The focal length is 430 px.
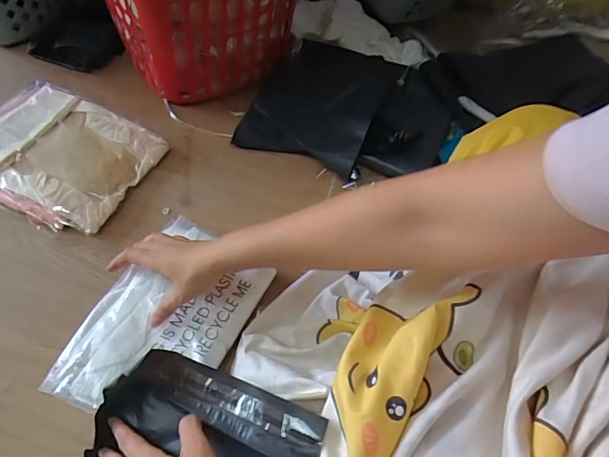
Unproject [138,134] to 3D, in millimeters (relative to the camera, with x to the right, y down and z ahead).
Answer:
(-270, -151, 679)

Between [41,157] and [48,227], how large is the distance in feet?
0.399

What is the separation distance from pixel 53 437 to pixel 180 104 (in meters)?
0.544

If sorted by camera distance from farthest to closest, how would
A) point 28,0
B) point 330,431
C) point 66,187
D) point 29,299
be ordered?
point 28,0 > point 66,187 > point 29,299 > point 330,431

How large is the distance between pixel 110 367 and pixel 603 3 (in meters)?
1.132

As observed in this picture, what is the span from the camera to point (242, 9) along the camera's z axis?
0.644 meters

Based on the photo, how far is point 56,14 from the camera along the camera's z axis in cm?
80.4

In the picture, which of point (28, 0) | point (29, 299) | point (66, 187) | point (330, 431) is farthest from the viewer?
point (28, 0)

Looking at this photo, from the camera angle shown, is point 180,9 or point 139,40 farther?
point 139,40

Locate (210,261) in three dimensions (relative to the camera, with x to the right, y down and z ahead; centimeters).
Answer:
(-10.1, 3.6, 44.8)

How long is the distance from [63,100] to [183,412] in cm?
56.8

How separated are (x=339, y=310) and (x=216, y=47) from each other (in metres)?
0.458

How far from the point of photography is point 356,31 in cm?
80.2

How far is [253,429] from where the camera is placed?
0.388 m

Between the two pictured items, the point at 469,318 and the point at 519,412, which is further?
the point at 469,318

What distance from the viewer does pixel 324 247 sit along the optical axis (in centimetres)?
39.3

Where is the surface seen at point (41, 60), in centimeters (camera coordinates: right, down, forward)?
(-49.0, -31.3, 77.3)

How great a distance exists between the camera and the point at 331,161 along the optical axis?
2.289 ft

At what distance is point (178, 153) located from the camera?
0.705 m

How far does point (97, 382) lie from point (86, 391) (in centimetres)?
1.4

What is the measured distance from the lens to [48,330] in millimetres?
518

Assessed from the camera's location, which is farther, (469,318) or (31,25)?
(31,25)

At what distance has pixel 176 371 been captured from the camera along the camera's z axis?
432mm
